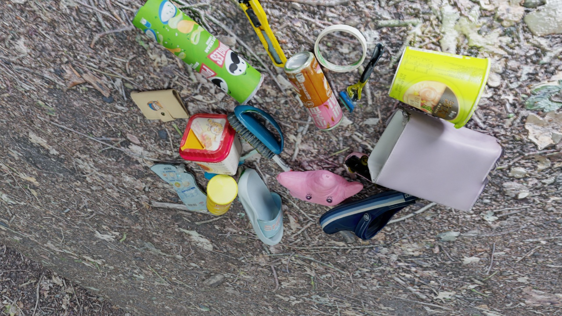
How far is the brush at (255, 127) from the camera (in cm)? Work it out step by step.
Edge pixels: (235, 106), (282, 150)
Actual span across the line of sight ≈ 13.5 cm
Apparent span = √((282 − 235)² + (150 − 106)²) = 64 px
Focal length ≈ 400 px
Distance = focal length × actual span ÷ apparent span = 400 × 13.5 ÷ 64 = 84.4 cm
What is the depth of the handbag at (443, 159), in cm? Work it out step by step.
Edge pixels: (377, 142), (488, 177)
Actual span across the line of sight ≈ 21.3 cm
Apparent span = √((488 − 377)² + (177 − 142)²) = 116 px
Distance = focal length × actual span ÷ apparent span = 400 × 21.3 ÷ 116 = 73.4 cm
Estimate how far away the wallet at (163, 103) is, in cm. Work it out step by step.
Edge pixels: (130, 93), (189, 116)
Actual span across the line of sight ≈ 14.0 cm
Apparent span = √((189 − 130)² + (116 − 93)²) = 63 px
Distance = focal length × actual span ÷ apparent span = 400 × 14.0 ÷ 63 = 88.9 cm
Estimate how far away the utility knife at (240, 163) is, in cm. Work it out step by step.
Edge pixels: (204, 177), (257, 152)
Actual span across the line of sight ≈ 14.4 cm
Apparent span = √((257 − 204)² + (177 − 152)²) = 59 px
Distance = focal length × actual span ÷ apparent span = 400 × 14.4 ÷ 59 = 97.6 cm
